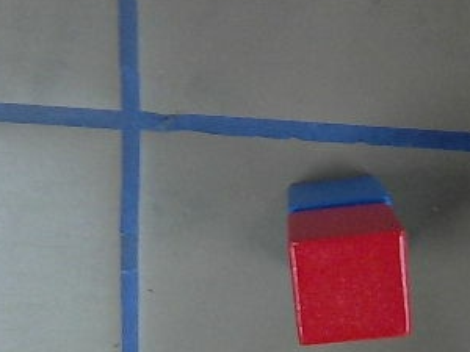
To push the red block seen at (347, 249) off the nearer of the photo's left and right edges, which side of it do I poke, right or left? Answer: left
If this photo were placed immediately to the left of another photo, would the blue block seen at (347, 191) be closer to the join than to this photo's outer edge? Answer: yes
